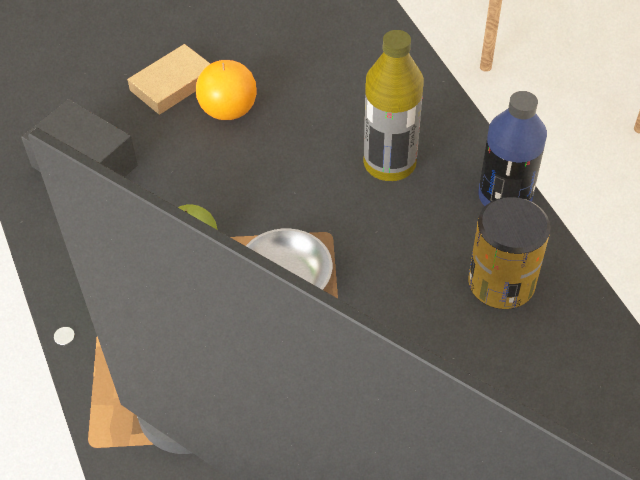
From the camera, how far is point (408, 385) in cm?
58.1

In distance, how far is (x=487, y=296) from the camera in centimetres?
113.2

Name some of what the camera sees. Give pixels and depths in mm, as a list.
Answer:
- can (508, 252): 1060 mm
- coin (64, 336): 1130 mm

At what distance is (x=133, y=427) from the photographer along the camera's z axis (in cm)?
106.5

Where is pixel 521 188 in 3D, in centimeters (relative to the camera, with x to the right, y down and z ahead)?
(22.8, -5.8, 118.7)

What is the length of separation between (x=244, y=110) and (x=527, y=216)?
15.64 inches

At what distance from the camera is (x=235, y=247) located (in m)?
0.599

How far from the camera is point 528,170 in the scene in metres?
1.165

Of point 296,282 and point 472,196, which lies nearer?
point 296,282

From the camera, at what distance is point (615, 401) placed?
1.075 meters

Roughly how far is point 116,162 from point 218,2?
0.341 metres

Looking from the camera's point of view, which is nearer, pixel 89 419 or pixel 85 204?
pixel 85 204

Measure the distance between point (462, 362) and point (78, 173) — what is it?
571 mm

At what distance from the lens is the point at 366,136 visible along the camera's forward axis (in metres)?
1.226

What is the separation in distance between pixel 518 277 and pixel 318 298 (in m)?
0.557

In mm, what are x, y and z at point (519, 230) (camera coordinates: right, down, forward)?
(204, -10, 1072)

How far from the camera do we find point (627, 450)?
104.2cm

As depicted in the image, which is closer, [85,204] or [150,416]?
[85,204]
